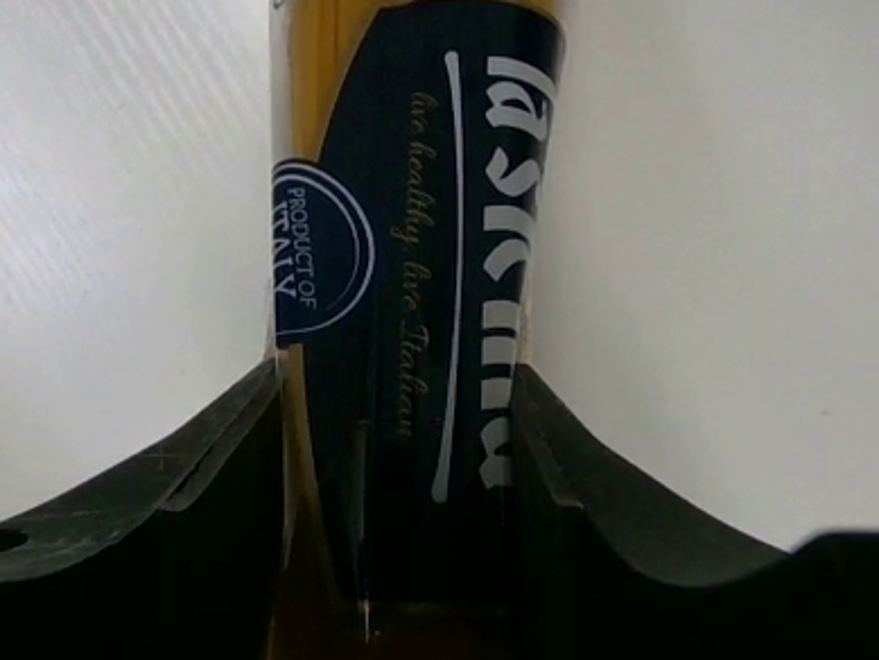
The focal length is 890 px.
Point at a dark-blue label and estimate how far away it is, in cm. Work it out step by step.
Location: (403, 233)
Edge pixels: (277, 281), (519, 308)
Size in the image = √((519 − 277)² + (308 − 281)²) = 244 px
Physical size ≈ 3.5 cm
Distance from the camera = focal length × physical size / size in the image = 890 × 3.5 / 244 = 12.8 cm
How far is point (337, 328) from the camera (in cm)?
12.4
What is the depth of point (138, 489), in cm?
9.0
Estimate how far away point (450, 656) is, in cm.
11.7
